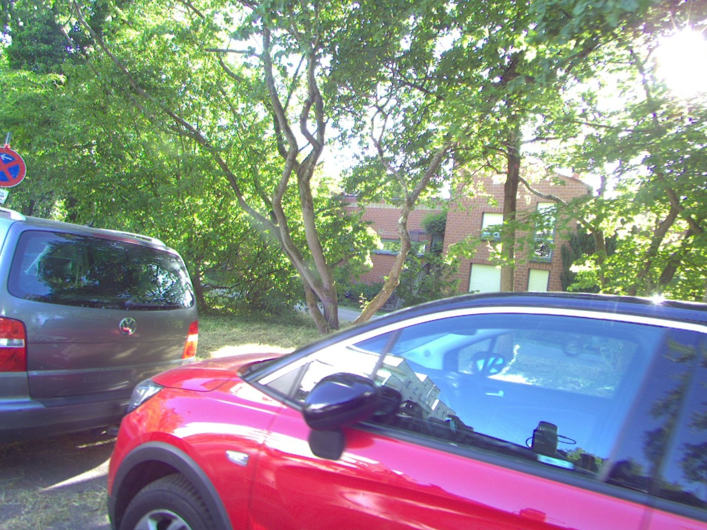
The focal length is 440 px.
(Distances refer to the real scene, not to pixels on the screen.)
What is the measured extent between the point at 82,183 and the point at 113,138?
100 inches

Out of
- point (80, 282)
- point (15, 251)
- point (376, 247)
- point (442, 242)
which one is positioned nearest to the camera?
point (15, 251)

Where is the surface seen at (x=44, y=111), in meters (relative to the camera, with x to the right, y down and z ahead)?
(-5.53, -2.64, 7.96)

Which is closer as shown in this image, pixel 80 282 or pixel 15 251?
pixel 15 251

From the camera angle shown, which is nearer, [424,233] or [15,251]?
[15,251]

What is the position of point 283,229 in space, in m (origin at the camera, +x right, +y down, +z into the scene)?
(-1.37, -0.68, 8.63)

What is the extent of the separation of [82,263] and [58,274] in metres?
0.18

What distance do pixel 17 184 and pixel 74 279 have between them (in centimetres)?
565

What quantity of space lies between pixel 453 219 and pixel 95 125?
15087 millimetres

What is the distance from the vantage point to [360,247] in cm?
1086

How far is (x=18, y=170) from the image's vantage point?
7.08 meters

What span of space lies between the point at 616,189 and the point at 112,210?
820cm

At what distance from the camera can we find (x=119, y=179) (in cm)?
793

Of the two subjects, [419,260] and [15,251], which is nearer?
[15,251]

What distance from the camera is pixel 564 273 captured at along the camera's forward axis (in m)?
17.7

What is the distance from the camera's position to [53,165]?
745 centimetres

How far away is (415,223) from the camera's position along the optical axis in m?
23.4

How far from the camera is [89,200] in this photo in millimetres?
8492

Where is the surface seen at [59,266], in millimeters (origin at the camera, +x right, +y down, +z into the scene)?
(-1866, 6, 2801)

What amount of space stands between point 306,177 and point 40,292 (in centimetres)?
608

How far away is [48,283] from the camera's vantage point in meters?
2.67

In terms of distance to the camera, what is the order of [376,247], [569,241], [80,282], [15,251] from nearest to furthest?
[15,251], [80,282], [569,241], [376,247]

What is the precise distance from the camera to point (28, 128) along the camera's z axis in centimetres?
727
